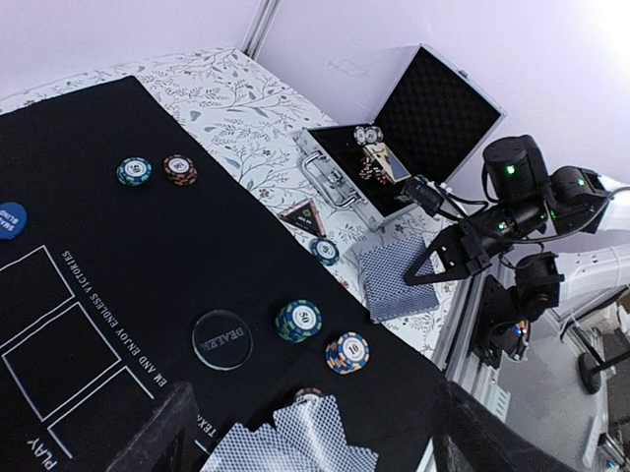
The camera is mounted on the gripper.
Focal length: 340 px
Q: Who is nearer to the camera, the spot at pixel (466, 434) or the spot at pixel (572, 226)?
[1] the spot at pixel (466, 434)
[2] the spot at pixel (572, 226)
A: [1] the spot at pixel (466, 434)
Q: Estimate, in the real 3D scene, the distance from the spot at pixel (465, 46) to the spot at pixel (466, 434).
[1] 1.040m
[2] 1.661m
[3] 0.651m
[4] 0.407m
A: [3] 0.651m
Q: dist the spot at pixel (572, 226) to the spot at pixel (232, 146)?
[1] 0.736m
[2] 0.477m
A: [2] 0.477m
